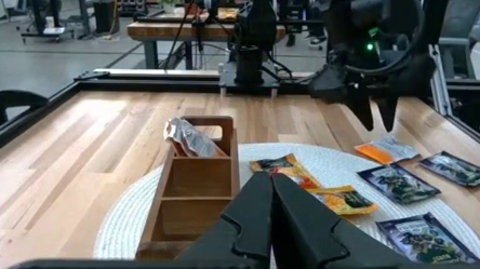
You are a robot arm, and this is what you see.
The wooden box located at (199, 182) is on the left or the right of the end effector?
Left!
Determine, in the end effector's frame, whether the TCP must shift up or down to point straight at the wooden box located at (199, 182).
Down.
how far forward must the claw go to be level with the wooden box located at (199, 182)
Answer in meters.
Roughly 0.242m.
